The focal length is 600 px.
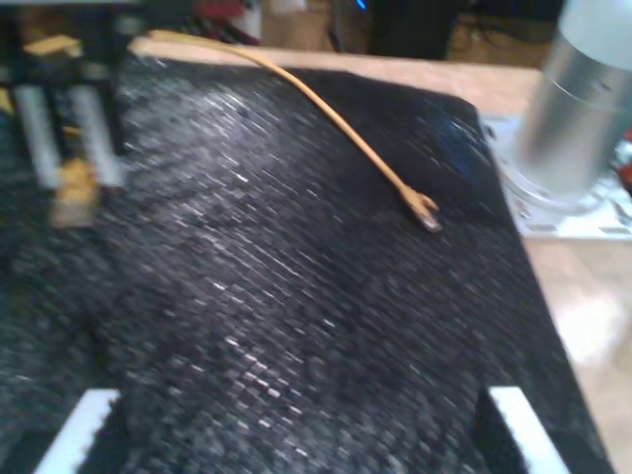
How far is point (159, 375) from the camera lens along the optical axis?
35.7cm

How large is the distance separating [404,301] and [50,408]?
22.4cm

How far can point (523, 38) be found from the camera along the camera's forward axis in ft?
7.637

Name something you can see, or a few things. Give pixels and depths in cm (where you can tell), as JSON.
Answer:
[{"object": "small plug", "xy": [425, 209], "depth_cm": 46.1}, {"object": "yellow-orange cable", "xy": [328, 110]}]

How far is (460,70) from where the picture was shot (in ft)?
2.483

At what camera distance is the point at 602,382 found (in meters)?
0.468

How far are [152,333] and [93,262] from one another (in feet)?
0.235

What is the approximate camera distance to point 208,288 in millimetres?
399

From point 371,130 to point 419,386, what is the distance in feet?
0.813

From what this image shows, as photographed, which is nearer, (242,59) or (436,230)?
(436,230)

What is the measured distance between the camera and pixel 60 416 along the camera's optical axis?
338mm

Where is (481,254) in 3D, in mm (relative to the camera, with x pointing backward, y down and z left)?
(-441, 9, -120)

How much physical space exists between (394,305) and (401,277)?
0.025 metres

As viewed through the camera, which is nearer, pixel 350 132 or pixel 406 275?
pixel 406 275

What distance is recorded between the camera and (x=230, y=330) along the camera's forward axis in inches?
14.95

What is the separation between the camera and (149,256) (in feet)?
1.365

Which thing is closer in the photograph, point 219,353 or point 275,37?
point 219,353

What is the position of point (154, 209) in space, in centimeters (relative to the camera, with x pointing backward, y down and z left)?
(-44.4, -2.3, 12.0)
